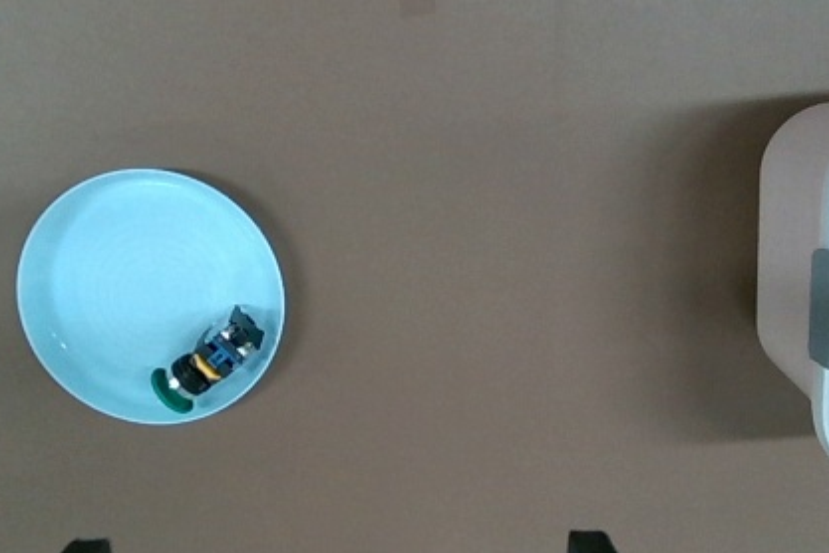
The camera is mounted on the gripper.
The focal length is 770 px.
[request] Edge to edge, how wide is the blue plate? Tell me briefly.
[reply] The true width of the blue plate is 7.2 inches.
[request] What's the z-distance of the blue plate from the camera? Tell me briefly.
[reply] The blue plate sits 21.3 inches from the camera.
